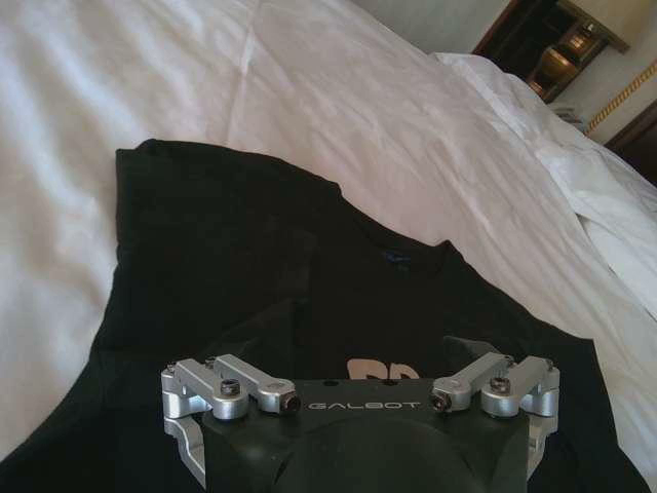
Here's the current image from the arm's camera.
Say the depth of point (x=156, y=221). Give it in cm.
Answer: 26.5 centimeters from the camera.
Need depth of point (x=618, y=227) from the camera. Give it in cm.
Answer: That's 83.4 centimeters.
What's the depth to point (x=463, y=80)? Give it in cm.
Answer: 139.2 centimeters.
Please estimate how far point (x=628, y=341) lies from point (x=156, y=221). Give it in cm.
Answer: ~69.6 centimeters
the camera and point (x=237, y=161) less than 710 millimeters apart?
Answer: Yes
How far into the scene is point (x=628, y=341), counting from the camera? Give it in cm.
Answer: It's 62.3 centimeters away.
